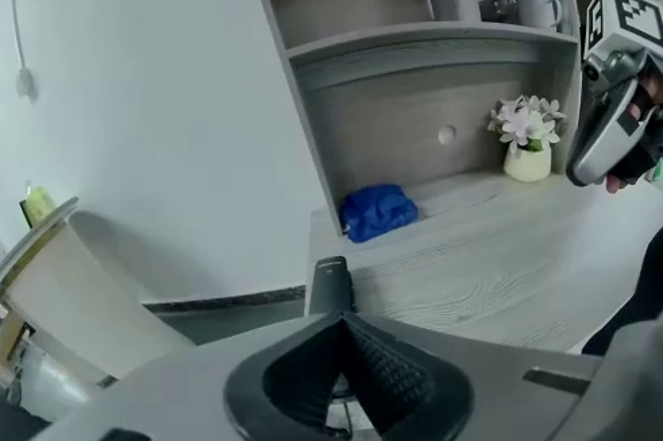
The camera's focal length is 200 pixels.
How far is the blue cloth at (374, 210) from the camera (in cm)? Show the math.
Actual span: about 13.2 cm
Endpoints: (343, 223), (406, 198)
Span in pixels = sqrt((406 - 343)^2 + (223 - 198)^2) = 68 px
Depth = focal length * actual span / span in pixels = 200 * 13.2 / 68 = 38.8 cm
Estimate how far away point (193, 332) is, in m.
0.783
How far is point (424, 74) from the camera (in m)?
0.373
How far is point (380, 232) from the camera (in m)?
0.392
